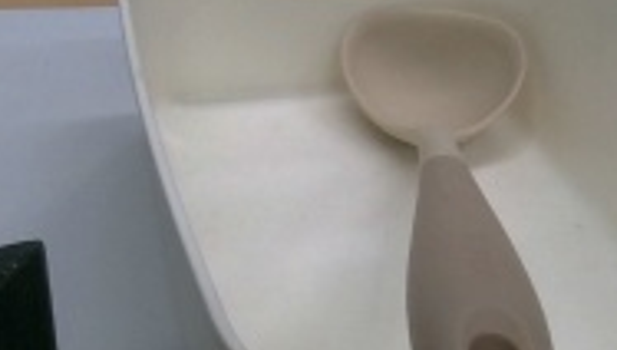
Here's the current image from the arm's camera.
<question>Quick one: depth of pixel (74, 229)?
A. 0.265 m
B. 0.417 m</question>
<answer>A.</answer>
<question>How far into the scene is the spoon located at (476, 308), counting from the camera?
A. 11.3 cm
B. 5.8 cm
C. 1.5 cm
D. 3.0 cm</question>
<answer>A.</answer>
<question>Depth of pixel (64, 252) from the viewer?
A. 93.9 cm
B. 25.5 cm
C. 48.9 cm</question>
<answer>B.</answer>
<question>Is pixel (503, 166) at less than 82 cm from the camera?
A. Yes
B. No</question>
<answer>A.</answer>
